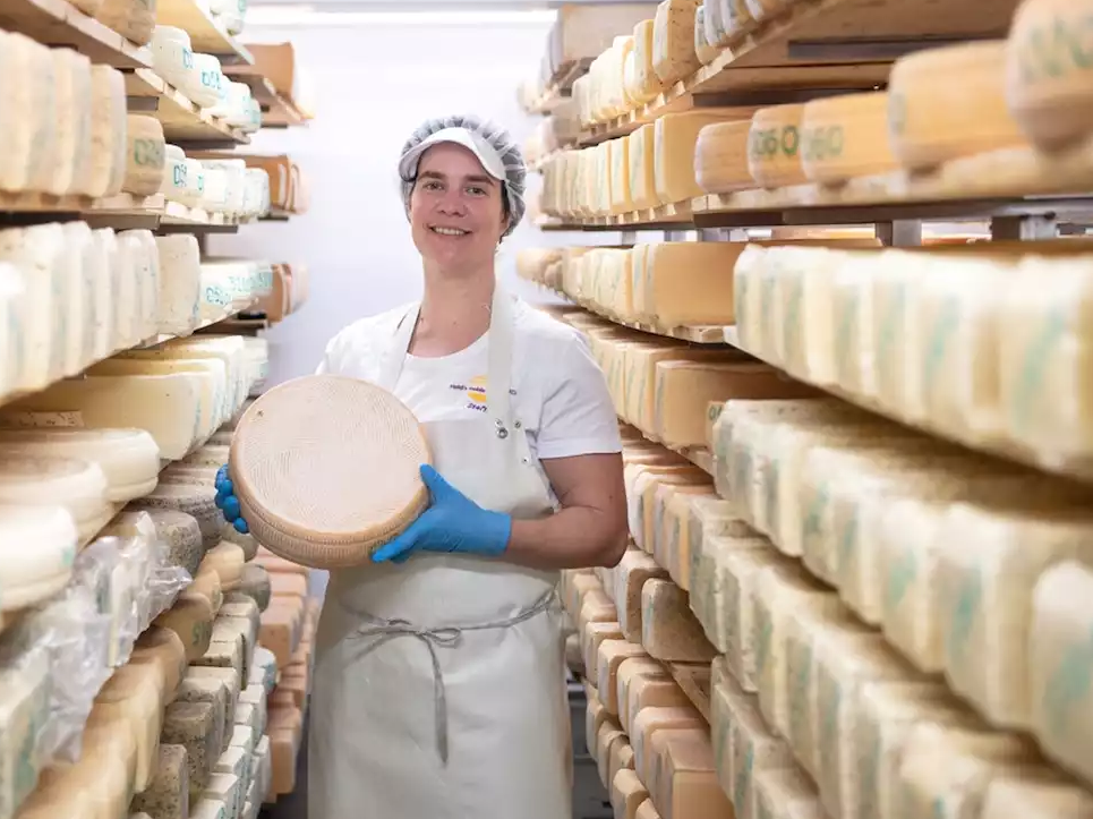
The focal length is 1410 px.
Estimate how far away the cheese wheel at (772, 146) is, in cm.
242.0
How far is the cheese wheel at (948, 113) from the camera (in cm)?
158.4
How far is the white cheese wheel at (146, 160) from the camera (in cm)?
265.4
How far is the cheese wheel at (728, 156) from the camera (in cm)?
281.6
